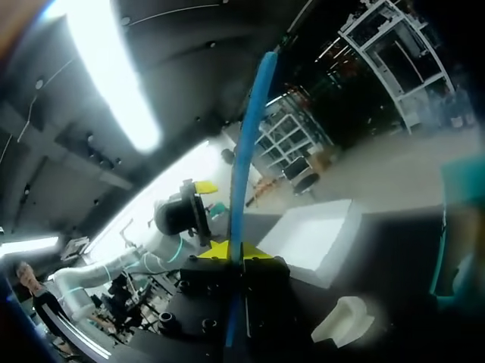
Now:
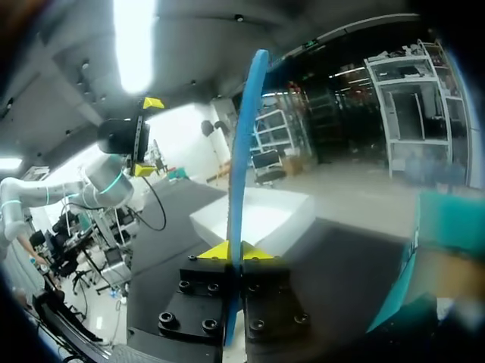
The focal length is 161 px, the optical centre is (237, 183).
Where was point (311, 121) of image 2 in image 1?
[319, 112]
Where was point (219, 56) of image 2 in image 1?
[210, 86]
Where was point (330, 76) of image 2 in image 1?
[316, 60]
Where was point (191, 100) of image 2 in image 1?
[203, 136]
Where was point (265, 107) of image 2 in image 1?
[273, 116]
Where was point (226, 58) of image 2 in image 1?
[217, 86]
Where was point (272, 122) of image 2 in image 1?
[286, 128]
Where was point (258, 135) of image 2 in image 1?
[278, 145]
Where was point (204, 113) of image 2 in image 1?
[220, 143]
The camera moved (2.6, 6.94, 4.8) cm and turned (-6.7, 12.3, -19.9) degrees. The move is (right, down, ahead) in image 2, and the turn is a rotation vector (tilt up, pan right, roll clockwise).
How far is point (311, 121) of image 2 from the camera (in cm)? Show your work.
Match in image 1: (319, 112)
Lens distortion: too large to triangulate
Depth ≈ 331.7 cm
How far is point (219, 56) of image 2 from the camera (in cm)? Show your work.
Match in image 1: (210, 86)
Lens distortion: too large to triangulate
Depth ≈ 284.0 cm
